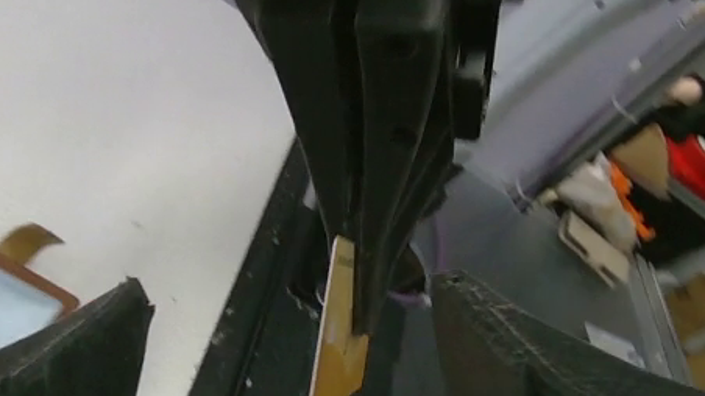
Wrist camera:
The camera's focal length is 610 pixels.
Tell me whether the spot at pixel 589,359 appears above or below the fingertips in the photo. The spot at pixel 589,359 appears below the fingertips in the photo.
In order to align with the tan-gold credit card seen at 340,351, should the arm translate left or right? Right, no doubt.
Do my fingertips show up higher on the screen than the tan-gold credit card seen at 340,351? Yes.
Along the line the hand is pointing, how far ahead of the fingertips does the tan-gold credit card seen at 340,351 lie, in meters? Looks like 0.012 m.
